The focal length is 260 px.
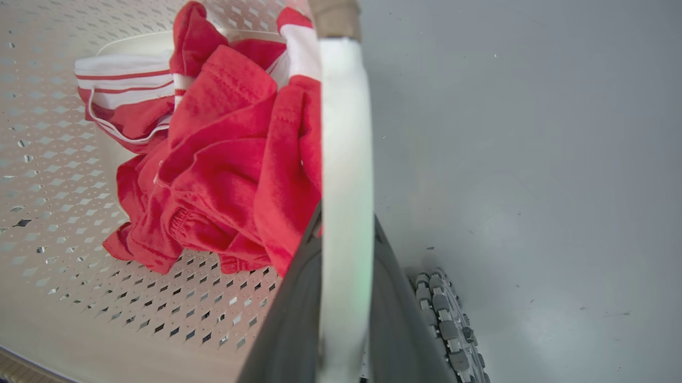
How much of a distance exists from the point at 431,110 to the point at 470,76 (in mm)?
69

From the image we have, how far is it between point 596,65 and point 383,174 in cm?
32.1

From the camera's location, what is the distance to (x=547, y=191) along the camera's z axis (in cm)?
38.2

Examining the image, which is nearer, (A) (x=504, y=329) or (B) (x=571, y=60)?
(B) (x=571, y=60)

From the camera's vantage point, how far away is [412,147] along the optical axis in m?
0.413

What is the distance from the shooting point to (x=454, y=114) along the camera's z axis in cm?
38.7

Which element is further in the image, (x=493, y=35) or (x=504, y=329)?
(x=504, y=329)

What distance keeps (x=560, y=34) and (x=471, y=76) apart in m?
0.120

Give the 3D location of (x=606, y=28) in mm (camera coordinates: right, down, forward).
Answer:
(347, -210, 316)

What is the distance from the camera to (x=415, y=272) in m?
0.465

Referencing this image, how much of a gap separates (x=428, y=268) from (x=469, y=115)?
0.861 feet

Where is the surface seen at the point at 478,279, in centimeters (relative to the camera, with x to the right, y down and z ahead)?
(23.6, 15.3, 44.0)

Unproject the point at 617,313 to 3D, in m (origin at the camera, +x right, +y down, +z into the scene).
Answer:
(0.449, 0.199, 0.393)

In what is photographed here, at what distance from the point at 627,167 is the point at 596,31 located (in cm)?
19.3

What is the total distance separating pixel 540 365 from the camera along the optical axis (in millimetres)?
449

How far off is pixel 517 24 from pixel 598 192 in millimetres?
267

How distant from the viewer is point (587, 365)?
0.426 meters

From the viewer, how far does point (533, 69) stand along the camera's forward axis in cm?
34.9

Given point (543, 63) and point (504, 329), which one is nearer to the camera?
point (543, 63)

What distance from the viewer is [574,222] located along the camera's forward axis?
38.2 centimetres

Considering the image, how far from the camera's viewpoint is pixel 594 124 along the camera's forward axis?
0.347 meters
